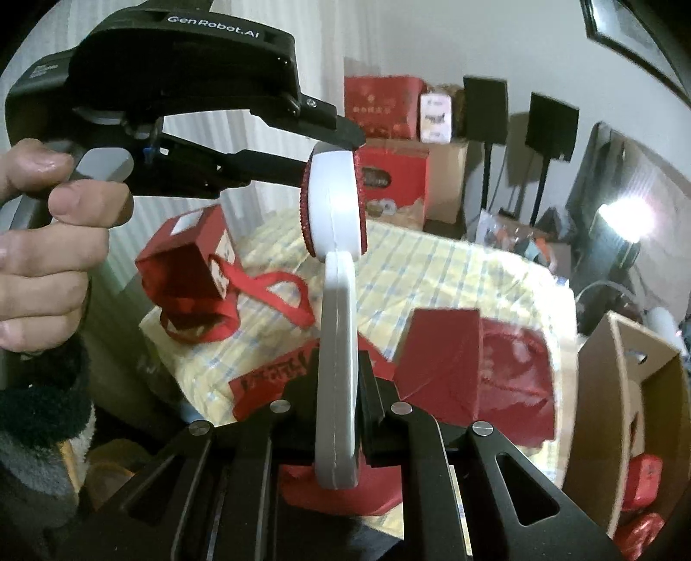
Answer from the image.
Prompt: Distance of the point at (201, 213) from the lens? Roughly is fine.
Response: Around 28 centimetres.

Prompt: Is distance camera to the point at (329, 435) smaller than 5 centimetres? Return a boolean.
Response: false

Prompt: distance from camera to the point at (433, 135)? Roughly is fine.
Response: About 67 centimetres from the camera.

Prompt: How far does the point at (489, 147) lie from the point of view of this shot? Roughly is fine.
Response: That's 69 centimetres.

